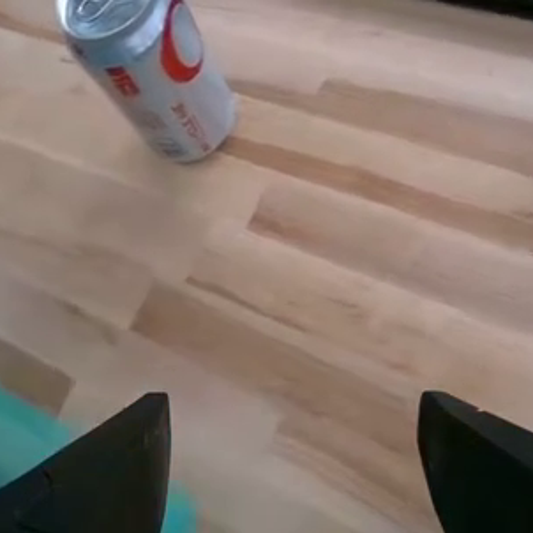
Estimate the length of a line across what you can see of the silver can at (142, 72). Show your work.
Real size ≈ 5.9 cm
Edges: (105, 91), (202, 43)
Size in the image = √((202 − 105)² + (91 − 43)²) = 108 px
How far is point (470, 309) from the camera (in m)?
0.320
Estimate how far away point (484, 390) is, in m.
0.308
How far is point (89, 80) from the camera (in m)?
0.432
